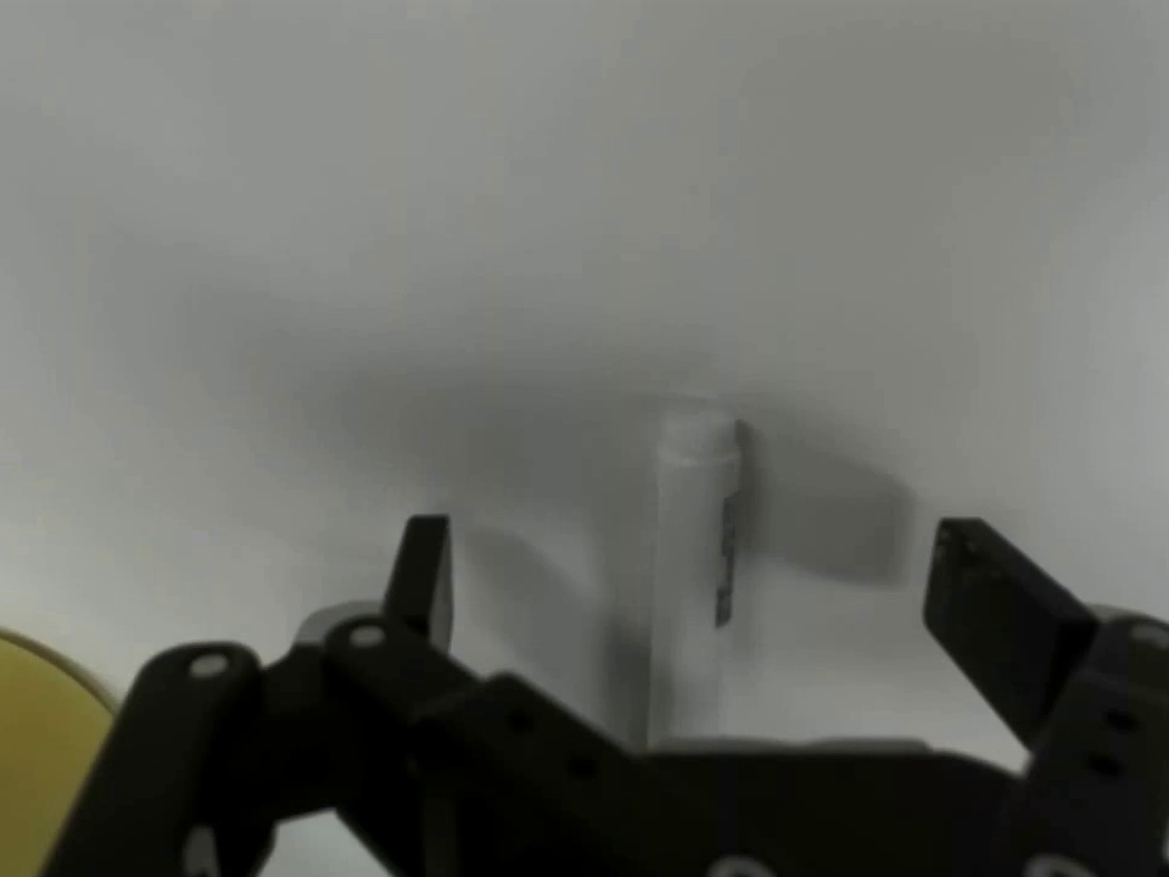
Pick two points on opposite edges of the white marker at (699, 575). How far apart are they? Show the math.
Actual size ≈ 1.5 cm
Opposite edges: (653, 573), (732, 577)
Apparent size = √((732 - 653)² + (577 - 573)²) = 79 px
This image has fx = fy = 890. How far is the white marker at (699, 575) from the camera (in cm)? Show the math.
Distance from the camera = focal length · actual size / apparent size = 890 · 1.5 / 79 = 16.9 cm
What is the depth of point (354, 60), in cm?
14.8
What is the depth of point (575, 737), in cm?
8.9
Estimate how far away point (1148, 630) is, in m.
0.12
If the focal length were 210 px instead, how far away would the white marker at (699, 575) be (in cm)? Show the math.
Distance from the camera = focal length · actual size / apparent size = 210 · 1.5 / 79 = 4.0 cm
